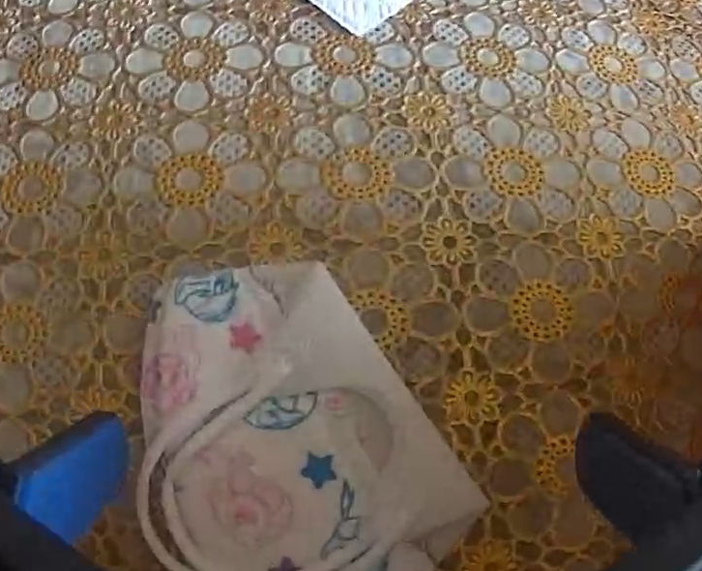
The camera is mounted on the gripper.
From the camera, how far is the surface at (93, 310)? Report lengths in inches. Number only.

7.1

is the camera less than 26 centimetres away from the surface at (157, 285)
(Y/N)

Y

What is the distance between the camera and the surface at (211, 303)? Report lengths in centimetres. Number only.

18.0

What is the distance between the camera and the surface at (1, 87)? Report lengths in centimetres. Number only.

20.3

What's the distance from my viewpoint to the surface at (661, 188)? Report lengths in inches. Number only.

8.4

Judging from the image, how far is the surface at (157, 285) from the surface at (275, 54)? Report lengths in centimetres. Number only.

8.3

